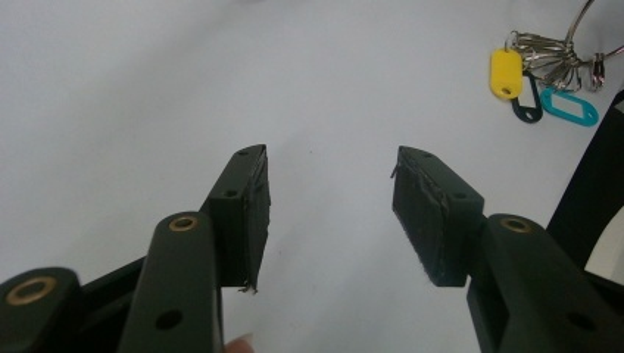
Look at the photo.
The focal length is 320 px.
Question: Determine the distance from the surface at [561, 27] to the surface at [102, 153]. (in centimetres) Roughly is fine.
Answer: 36 centimeters.

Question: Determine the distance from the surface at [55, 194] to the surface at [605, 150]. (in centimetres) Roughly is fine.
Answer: 42 centimeters.

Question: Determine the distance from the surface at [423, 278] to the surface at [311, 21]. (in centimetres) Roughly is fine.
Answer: 18 centimeters.

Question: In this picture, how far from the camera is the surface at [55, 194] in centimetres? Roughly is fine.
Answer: 15 centimeters.

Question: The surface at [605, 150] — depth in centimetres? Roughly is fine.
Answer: 29 centimeters.

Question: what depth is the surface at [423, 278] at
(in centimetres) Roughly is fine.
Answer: 17 centimeters.

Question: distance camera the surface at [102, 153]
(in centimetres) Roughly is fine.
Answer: 17 centimeters.

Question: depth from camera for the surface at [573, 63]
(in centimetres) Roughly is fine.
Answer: 25 centimeters.

